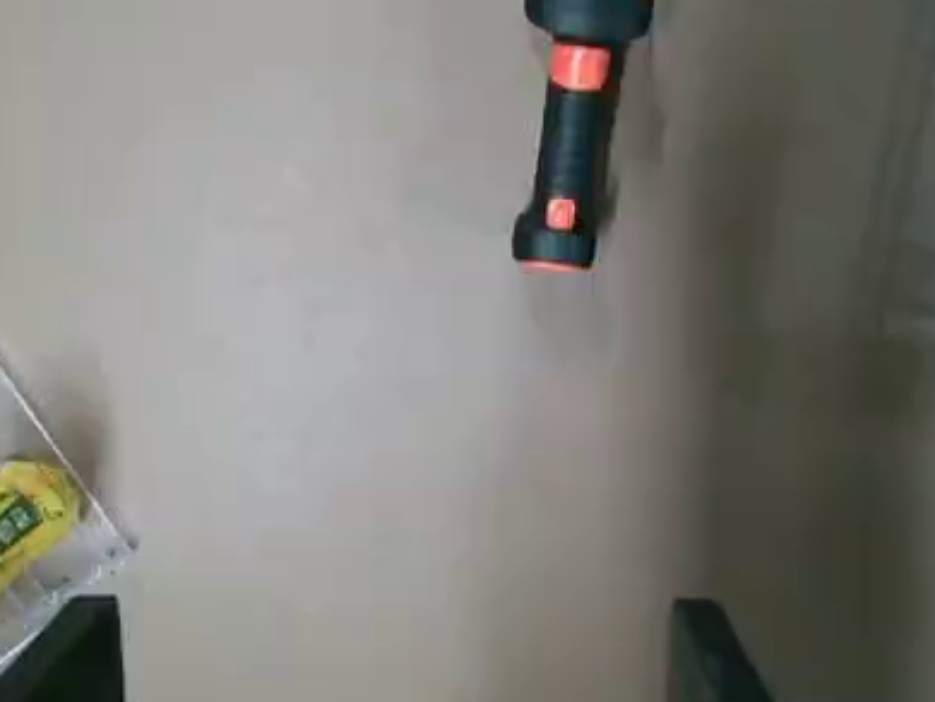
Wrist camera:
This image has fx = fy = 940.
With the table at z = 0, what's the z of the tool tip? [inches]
17.9 inches
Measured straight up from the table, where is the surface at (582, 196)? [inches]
1.8 inches
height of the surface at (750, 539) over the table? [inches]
0.0 inches
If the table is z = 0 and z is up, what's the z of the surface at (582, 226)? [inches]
1.7 inches
